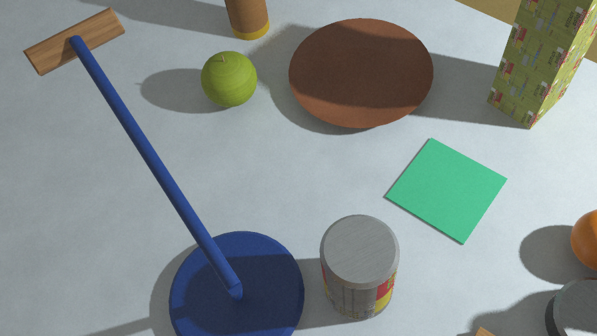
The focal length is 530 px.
Input: The tile near (446, 190) and the can near (359, 265): which is further from the camera?
Output: The tile.
Input: Depth reading at the plate near (360, 73)?
Output: 0.732 meters.
Input: Farther one, the point at (413, 76) or the point at (256, 326)?
Output: The point at (413, 76).
Input: The can near (359, 265) to the tile near (446, 190), how far?
Output: 0.203 meters.
